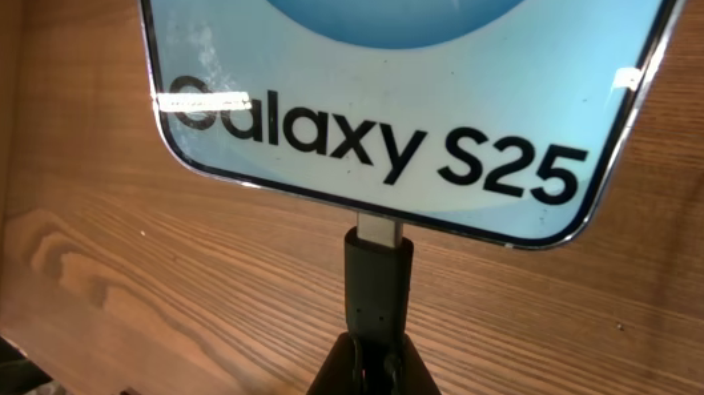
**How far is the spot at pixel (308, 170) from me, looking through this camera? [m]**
roughly 0.069 metres

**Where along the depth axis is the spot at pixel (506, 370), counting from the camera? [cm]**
roughly 28.8 centimetres

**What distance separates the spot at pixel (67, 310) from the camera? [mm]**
roughly 631 millimetres

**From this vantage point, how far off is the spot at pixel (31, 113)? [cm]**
roughly 70.2 centimetres

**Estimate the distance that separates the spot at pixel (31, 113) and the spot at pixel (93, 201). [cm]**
roughly 24.0 centimetres

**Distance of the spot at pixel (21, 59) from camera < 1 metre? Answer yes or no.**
yes

